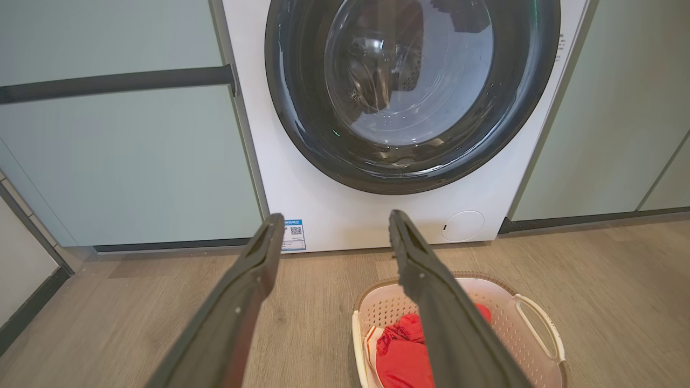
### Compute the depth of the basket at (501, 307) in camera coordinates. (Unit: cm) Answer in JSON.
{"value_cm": 46.6}

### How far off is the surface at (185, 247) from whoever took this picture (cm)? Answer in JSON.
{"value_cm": 70.7}

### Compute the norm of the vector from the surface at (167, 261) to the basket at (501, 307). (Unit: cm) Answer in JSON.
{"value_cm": 83.2}

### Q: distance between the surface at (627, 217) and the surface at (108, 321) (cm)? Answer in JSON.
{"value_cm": 150.0}

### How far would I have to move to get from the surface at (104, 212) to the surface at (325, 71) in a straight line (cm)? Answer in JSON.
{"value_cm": 61.7}

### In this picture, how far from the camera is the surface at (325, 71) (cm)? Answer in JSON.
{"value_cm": 46.7}

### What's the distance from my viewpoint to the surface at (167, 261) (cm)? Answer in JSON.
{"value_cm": 74.1}

